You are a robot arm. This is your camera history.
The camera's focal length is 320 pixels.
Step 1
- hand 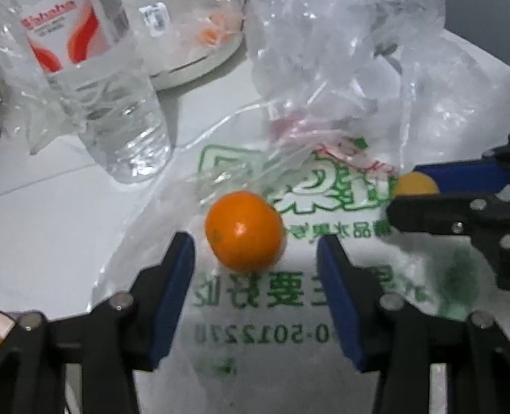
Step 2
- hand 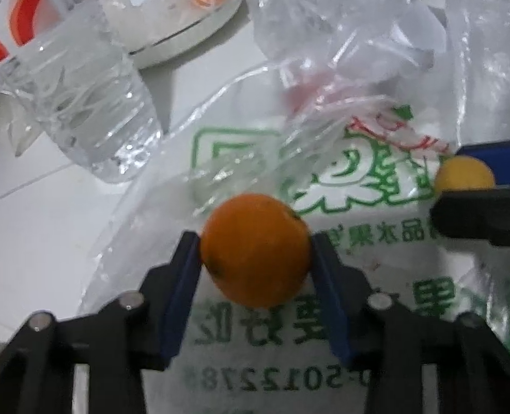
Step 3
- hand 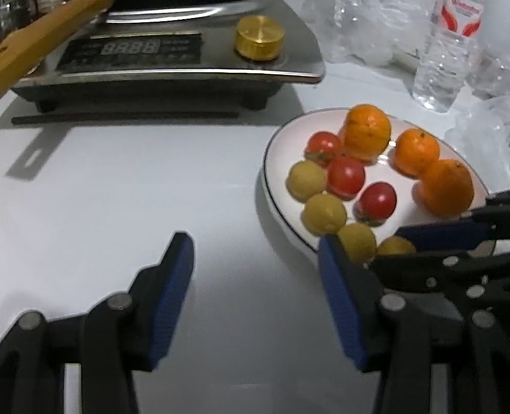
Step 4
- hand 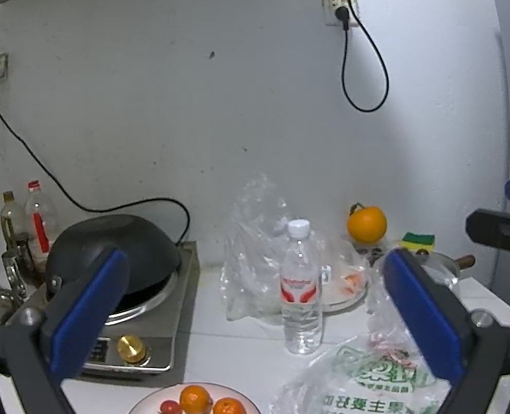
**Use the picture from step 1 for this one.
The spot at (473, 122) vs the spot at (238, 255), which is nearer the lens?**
The spot at (238, 255).

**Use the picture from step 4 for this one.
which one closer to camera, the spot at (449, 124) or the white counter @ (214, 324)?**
The white counter @ (214, 324).

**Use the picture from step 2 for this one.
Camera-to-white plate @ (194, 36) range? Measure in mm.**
225mm.

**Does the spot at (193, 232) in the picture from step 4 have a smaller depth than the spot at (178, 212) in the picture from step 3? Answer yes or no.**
No.

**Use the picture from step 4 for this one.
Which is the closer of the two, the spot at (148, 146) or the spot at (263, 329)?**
The spot at (263, 329).

